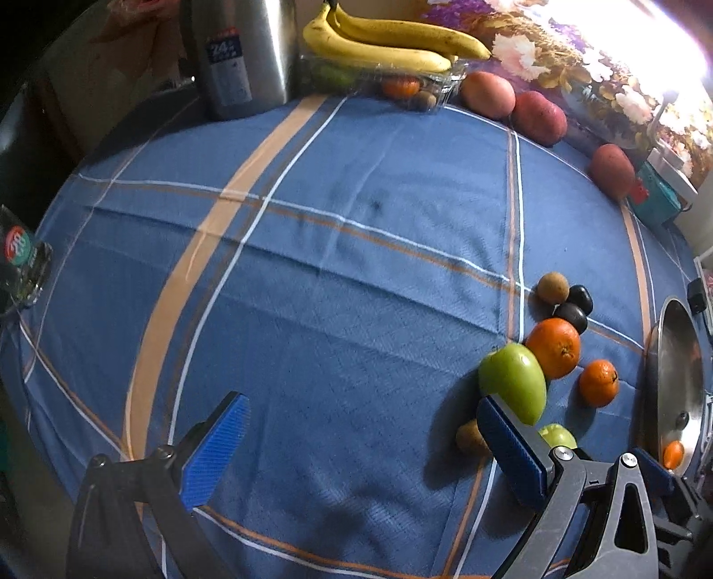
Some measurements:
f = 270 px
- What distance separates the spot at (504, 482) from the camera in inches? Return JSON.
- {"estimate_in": 5.2}
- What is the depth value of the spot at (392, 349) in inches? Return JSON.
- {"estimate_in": 6.1}
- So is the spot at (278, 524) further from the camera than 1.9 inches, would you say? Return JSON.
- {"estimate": true}
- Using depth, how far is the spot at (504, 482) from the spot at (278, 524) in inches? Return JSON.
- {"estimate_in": 5.5}
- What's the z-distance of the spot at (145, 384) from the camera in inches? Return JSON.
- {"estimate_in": 5.4}
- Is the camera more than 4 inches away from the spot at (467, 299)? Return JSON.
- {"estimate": true}
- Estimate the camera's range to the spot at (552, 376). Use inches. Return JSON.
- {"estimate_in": 5.4}
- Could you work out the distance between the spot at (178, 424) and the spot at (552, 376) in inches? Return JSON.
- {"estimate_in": 9.2}
